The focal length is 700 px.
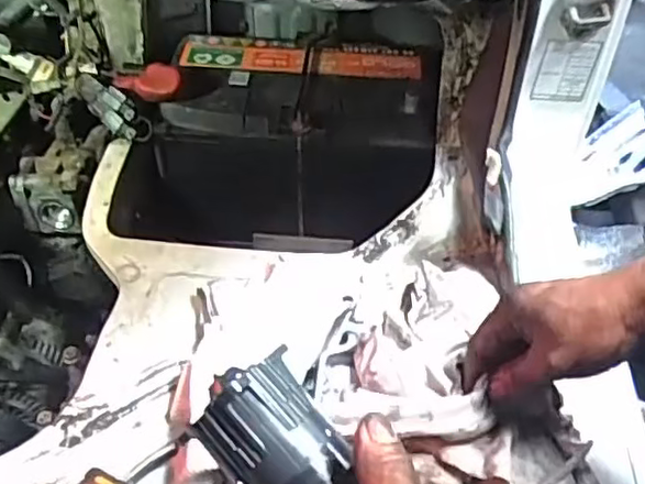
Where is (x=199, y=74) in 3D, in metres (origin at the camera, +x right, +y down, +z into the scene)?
(-0.139, -0.190, 0.788)

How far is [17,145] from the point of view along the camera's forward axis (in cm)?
98.6

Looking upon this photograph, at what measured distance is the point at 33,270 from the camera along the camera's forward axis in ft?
2.91

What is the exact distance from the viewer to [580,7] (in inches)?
23.39

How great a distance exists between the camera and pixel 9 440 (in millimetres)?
770

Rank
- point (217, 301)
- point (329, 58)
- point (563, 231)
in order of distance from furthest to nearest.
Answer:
point (563, 231)
point (329, 58)
point (217, 301)

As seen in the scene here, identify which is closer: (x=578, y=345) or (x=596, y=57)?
(x=578, y=345)

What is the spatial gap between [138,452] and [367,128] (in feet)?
1.27

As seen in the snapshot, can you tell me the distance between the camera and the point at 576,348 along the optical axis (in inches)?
17.68

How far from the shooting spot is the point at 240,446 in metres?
0.34

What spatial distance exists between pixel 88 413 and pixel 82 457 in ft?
0.12

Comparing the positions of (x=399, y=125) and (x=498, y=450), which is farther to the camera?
(x=399, y=125)

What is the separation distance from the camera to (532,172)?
174.0 cm

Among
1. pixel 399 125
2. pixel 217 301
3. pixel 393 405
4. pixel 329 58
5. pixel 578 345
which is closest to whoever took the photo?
pixel 578 345

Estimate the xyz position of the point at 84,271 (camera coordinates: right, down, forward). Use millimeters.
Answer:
(-300, 36, 878)

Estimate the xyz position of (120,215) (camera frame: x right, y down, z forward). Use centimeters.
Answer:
(-22.2, -3.0, 76.7)

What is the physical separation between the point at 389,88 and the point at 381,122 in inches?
2.05

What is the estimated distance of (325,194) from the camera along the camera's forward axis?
31.05 inches

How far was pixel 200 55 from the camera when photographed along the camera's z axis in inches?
31.86

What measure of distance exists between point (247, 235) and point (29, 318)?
28.3 centimetres

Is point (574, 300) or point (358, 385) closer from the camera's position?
point (574, 300)

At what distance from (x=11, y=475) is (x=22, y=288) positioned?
388mm

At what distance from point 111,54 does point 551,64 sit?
47.8cm
